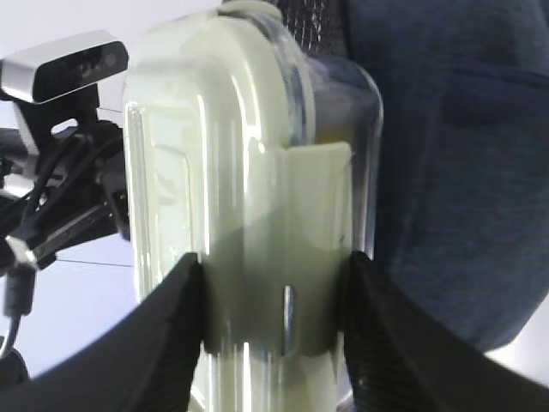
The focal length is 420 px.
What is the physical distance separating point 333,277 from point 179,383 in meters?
0.040

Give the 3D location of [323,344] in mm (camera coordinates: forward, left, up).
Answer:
(103, -12, -37)

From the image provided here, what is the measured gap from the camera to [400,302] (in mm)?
89

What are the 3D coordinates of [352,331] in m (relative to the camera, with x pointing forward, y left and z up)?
(0.102, -0.018, -0.034)

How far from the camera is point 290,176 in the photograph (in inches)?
3.46

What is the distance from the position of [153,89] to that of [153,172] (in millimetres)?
26

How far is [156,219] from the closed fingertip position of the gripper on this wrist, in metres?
0.043

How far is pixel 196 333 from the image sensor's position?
10.1cm

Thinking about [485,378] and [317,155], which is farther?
[317,155]

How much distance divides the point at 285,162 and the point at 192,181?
0.097 feet

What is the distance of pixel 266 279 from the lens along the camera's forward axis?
9.5 centimetres

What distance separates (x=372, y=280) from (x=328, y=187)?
25 millimetres

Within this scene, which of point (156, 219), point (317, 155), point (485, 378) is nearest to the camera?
point (485, 378)

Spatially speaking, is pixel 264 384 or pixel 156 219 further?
pixel 156 219

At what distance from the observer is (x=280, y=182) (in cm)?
8.8

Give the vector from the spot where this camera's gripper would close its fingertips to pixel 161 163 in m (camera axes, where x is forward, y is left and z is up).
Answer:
(0.002, 0.032, 0.033)

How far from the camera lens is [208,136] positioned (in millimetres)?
94

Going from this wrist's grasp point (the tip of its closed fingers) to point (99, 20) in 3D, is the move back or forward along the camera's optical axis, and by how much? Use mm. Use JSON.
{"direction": "forward", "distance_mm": 623}

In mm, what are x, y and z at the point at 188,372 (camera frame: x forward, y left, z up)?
(95, 20, -41)

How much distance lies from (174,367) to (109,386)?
0.83 inches

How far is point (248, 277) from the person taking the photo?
0.097m

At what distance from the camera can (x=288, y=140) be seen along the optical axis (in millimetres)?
89

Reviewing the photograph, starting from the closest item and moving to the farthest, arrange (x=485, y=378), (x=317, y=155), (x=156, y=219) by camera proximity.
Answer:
(x=485, y=378), (x=317, y=155), (x=156, y=219)

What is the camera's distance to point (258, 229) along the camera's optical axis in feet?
0.304

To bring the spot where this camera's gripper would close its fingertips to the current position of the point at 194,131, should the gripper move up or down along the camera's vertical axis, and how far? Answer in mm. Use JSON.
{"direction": "up", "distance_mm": 39}
